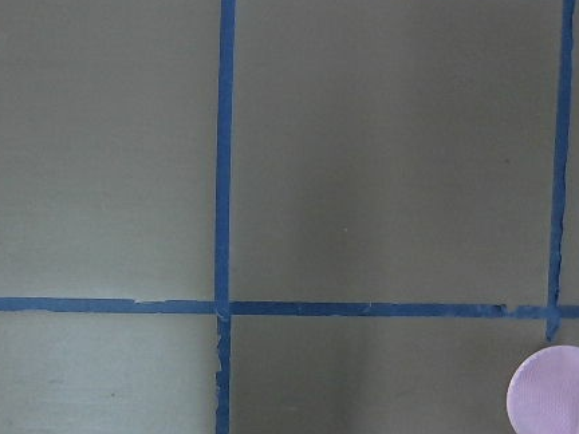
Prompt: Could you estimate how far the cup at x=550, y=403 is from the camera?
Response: Around 0.429 meters

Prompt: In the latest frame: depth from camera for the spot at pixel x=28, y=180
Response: Around 0.442 meters

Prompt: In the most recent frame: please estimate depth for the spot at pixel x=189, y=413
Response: Around 0.476 meters

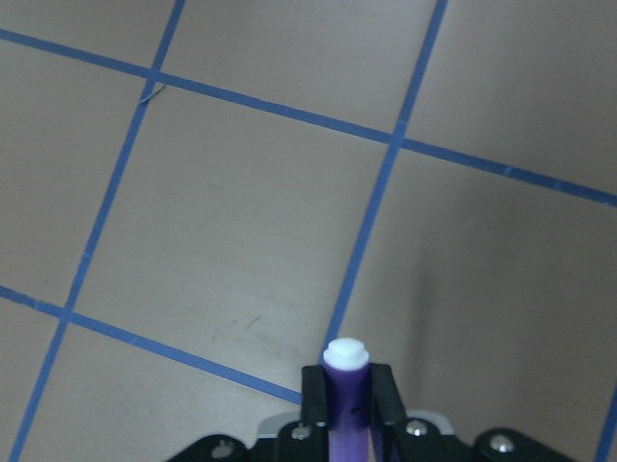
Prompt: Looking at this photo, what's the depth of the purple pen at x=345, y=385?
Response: Around 0.146 meters

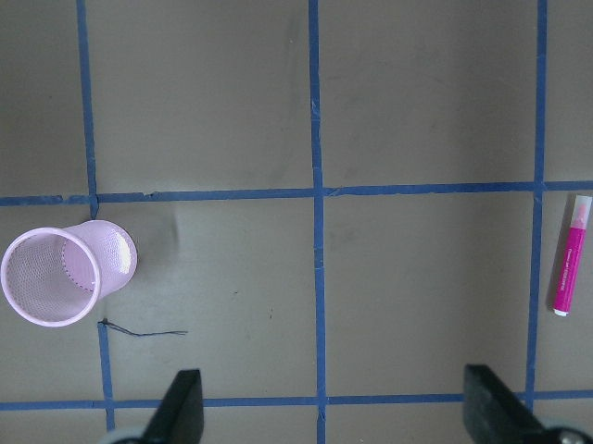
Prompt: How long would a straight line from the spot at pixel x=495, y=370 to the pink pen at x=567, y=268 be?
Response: Around 0.139 meters

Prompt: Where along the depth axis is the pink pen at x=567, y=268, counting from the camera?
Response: Around 0.467 meters

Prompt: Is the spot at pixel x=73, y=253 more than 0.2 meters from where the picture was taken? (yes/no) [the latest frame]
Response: Yes

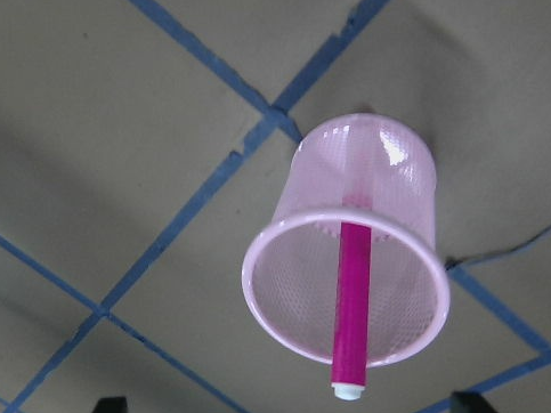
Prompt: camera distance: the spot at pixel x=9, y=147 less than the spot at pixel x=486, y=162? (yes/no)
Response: No

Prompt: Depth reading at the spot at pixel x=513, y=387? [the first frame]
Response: Around 0.483 meters

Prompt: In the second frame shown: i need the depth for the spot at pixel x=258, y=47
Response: Around 0.410 meters

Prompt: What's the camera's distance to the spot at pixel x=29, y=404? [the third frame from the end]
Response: Around 0.423 meters

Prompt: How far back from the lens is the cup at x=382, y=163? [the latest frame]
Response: Around 0.249 meters

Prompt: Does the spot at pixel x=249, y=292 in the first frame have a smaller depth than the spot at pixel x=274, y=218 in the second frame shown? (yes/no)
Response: No

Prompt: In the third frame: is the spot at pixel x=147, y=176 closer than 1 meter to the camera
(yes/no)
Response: Yes

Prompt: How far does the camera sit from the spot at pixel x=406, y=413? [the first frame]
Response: Around 0.491 meters

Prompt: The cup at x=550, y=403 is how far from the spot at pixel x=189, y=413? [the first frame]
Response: Around 0.258 meters

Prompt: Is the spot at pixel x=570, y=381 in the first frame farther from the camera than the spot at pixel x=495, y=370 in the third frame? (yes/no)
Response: No

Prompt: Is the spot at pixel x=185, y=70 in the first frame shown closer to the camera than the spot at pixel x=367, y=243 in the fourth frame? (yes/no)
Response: No

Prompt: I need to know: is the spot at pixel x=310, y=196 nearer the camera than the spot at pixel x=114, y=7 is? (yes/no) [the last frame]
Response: Yes

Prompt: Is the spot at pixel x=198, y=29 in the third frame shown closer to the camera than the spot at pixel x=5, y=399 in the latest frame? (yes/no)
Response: Yes

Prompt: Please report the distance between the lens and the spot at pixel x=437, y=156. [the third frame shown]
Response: Around 0.461 meters

